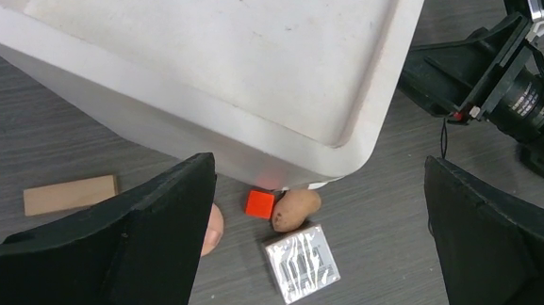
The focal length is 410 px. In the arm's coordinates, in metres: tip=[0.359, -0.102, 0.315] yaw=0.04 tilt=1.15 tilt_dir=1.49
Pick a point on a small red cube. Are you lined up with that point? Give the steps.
Small red cube: pixel (259, 204)
Where the gripper would land if lowered vertically: (254, 201)
Error right in the picture: about 0.005 m
Error up in the picture: about -0.003 m
Picture right, in the arm's axes = (cos(yaw), sin(yaw)) = (cos(0.04), sin(0.04)) = (0.999, 0.040)
Picture up, in the arm's axes = (-sin(yaw), cos(yaw)) = (-0.040, 0.999)
Move = error right * picture right + error up * picture up = 0.005 * (0.999, 0.040) + (-0.003) * (-0.040, 0.999) = (0.005, -0.003) m
New position = tip + move = (0.359, -0.102) + (0.005, -0.003) = (0.364, -0.105) m
Distance to move = sqrt(0.005^2 + (-0.003)^2) = 0.006 m
Lined up (within 0.02 m)? 0.006 < 0.02, so yes
